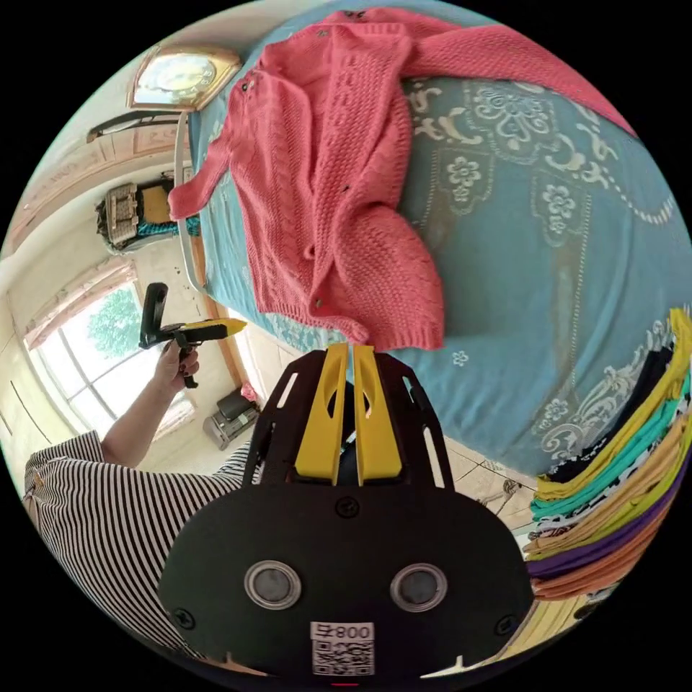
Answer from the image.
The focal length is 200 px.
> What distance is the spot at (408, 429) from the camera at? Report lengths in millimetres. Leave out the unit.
72
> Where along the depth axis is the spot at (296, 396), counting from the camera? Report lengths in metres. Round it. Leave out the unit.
0.08
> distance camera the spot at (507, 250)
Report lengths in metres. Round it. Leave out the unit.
0.12
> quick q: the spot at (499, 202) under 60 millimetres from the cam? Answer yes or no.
No.
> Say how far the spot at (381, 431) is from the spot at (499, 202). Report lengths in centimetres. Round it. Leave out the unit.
19
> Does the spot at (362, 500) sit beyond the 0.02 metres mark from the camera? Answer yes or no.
Yes.
